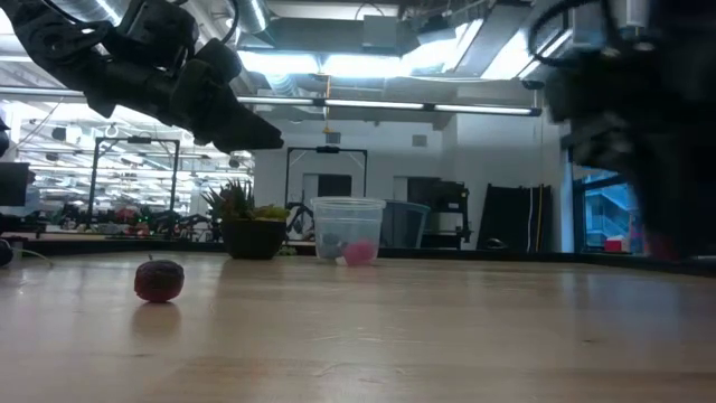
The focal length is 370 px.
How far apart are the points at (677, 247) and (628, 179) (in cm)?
6.2
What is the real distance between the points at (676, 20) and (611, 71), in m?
0.059
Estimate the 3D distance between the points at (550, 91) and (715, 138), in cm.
9.4
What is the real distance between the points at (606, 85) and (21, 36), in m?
0.537
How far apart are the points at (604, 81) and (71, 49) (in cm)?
48.9
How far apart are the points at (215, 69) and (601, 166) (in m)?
0.373
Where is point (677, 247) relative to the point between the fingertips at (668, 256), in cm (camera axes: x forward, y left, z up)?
-1.2, 0.5, 0.7
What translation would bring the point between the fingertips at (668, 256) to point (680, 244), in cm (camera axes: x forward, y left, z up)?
-1.3, 0.3, 0.9
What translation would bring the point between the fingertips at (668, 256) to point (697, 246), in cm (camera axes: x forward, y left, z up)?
-1.4, -0.5, 0.8
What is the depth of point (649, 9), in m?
0.249
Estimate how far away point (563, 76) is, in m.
0.235
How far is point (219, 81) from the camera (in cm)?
44.9
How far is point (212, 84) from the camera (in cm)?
39.1
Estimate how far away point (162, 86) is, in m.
0.409
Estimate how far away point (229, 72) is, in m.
0.454
